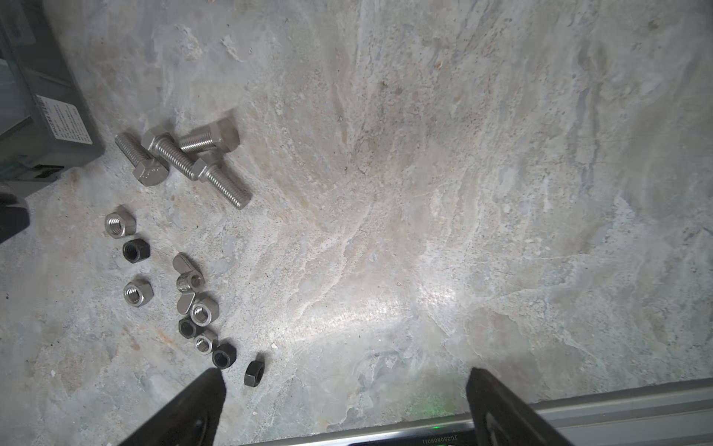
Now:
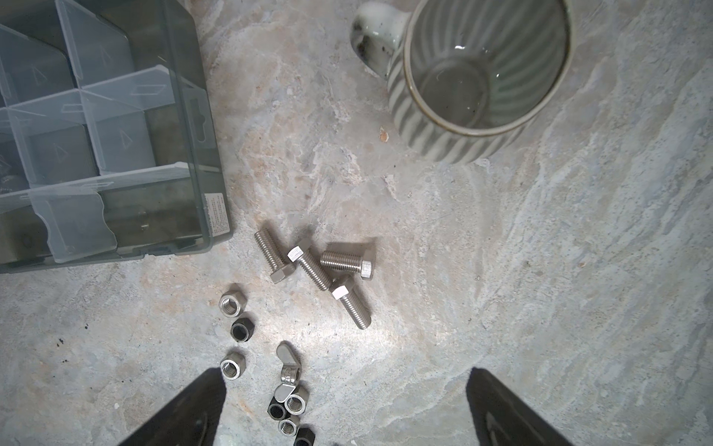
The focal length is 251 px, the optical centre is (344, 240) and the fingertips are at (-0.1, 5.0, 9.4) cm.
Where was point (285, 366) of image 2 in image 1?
[181, 276]
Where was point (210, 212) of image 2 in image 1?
[51, 115]
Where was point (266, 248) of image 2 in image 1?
[128, 150]
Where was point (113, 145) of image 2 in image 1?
out of view
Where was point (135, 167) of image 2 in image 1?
out of view
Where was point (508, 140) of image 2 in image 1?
out of view
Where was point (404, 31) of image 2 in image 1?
out of view
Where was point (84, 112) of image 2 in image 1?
out of view
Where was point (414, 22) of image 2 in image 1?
out of view
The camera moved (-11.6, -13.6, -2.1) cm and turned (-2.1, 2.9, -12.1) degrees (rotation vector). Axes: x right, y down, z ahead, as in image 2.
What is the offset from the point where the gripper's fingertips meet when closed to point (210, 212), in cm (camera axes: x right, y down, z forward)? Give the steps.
Same point in image 1: (51, 115)
Lens distortion: small
Without the rotation = (51, 115) rotated by (2.1, -2.9, 12.1) degrees = (49, 29)
Disparity in y = 29 - 212 = -183 px
Pixels from centre = 29 - 240 = -211 px
Depth = (focal length · move down - pixels from centre · move ahead) / disparity = (251 · (-13.6) - (-211) · (-2.1)) / (-183) = (-3413.6 - 443.1) / (-183) = -3856.7 / (-183) = 21.1 cm
Right of the camera = (x - centre x) · depth / focal length = (210 - 344) · 21.1 / 251 = -11.3 cm
Down from the camera = (y - centre y) · depth / focal length = (212 - 240) · 21.1 / 251 = -2.4 cm
Offset = (right, down, depth) - fingertips = (-11.3, -2.4, 21.1) - (-0.1, 5.0, 9.4) = (-11.2, -7.4, 11.7) cm
Is that point where the fingertips would close? no
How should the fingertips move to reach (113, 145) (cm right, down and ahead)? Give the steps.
Same point in image 1: out of view, so can't triangulate
Depth by eye ≈ 21.4 cm
Right of the camera ≈ -19.7 cm
Down from the camera ≈ -7.7 cm
Offset = (right, down, depth) - fingertips = (-19.7, -7.7, 21.4) - (-0.1, 5.0, 9.4) = (-19.6, -12.7, 12.0) cm
Is that point where the fingertips would close? no
